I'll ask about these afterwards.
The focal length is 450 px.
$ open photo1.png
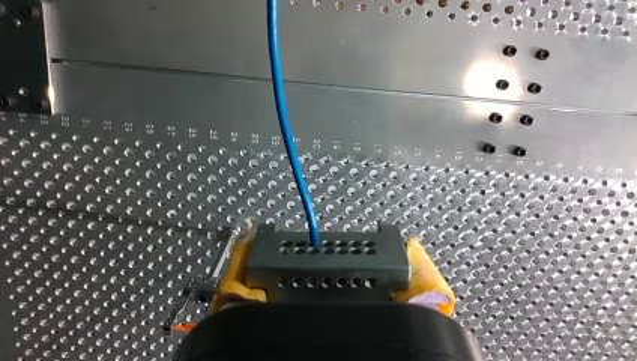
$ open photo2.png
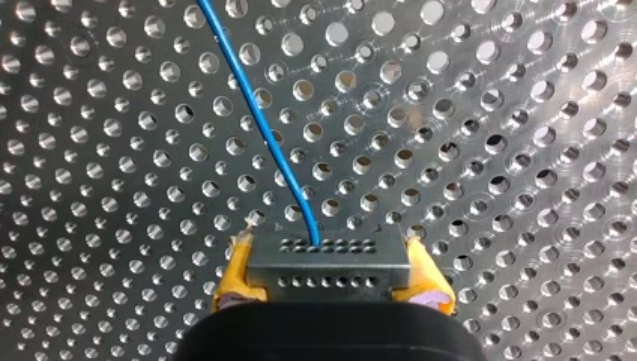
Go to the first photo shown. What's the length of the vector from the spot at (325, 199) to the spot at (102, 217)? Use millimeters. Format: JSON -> {"answer_mm": 226}
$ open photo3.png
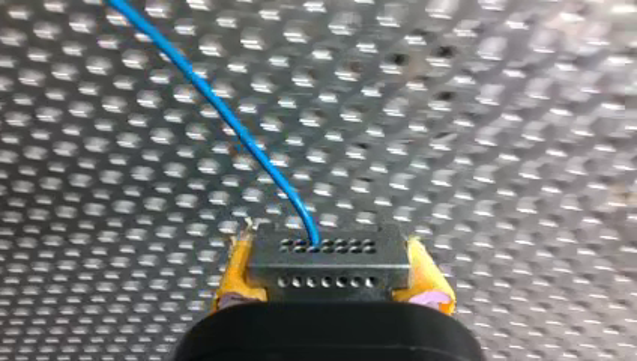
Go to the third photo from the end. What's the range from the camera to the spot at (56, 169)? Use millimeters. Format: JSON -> {"answer_mm": 446}
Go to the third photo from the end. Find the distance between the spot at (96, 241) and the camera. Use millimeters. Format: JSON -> {"answer_mm": 470}
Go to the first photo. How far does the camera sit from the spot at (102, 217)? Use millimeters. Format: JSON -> {"answer_mm": 461}
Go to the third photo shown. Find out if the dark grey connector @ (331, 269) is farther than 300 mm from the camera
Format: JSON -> {"answer": false}
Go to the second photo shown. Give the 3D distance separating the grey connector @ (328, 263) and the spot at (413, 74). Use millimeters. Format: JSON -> {"answer_mm": 114}
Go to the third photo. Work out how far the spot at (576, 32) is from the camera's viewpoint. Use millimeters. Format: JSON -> {"answer_mm": 182}
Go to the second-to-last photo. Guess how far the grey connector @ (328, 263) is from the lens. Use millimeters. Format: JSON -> {"answer_mm": 114}
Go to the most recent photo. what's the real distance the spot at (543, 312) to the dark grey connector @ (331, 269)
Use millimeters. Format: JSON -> {"answer_mm": 198}
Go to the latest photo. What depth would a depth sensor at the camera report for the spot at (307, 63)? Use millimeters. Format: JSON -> {"answer_mm": 205}
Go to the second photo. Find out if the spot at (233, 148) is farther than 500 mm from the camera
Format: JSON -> {"answer": false}
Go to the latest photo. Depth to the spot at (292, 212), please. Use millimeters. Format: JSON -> {"answer_mm": 249}
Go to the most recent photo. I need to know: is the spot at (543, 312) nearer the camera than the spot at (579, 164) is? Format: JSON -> {"answer": false}
